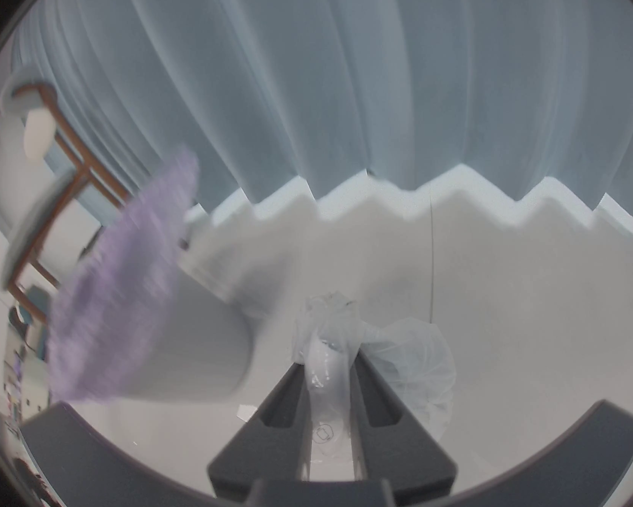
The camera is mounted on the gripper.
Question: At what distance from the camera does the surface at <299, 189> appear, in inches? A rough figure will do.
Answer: The surface at <299, 189> sits about 20 in away.

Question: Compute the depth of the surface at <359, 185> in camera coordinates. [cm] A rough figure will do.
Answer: That's 45 cm.

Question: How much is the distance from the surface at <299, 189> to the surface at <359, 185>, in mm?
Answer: Around 157 mm.

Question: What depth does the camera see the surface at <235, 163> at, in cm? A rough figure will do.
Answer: It's 41 cm away.

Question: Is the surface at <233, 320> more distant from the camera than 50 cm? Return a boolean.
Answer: false

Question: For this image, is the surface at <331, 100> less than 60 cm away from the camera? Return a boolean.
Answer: true

